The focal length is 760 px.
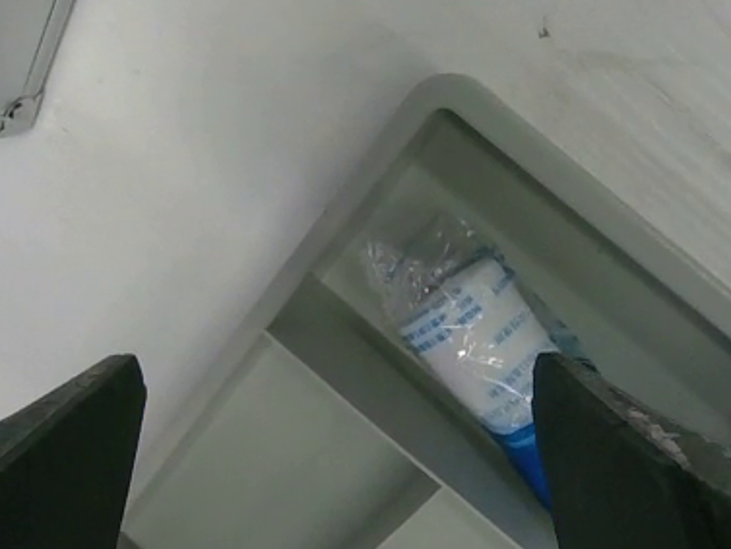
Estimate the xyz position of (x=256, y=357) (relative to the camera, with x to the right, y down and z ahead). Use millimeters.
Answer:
(-37, 28, 254)

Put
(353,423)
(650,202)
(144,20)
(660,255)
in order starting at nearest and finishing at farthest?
(660,255) → (650,202) → (144,20) → (353,423)

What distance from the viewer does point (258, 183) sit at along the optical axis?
23.4 centimetres

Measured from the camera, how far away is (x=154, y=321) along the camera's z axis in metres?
0.263

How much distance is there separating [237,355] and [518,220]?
89 millimetres

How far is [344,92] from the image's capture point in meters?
0.217

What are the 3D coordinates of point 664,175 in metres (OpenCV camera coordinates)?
(0.078, -0.026, 0.198)

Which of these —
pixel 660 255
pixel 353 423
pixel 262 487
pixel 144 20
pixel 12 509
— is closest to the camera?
pixel 12 509

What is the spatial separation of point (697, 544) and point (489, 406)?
4.63 inches

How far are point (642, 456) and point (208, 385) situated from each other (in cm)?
16.2

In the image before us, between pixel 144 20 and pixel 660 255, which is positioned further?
pixel 144 20

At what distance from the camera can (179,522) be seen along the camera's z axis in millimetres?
288

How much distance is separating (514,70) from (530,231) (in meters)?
0.044

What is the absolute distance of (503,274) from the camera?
0.199 meters

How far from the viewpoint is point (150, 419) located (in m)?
0.277

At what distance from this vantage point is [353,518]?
0.263 m

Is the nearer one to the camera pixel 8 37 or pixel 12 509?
pixel 12 509

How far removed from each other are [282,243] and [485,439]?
8.8 cm

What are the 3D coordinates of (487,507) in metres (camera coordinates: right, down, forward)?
(0.034, 0.066, 0.216)

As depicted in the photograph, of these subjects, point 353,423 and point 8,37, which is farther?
point 353,423

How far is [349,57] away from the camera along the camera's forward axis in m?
0.213

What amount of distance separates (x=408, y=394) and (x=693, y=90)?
0.380 ft

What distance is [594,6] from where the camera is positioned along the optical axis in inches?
7.50
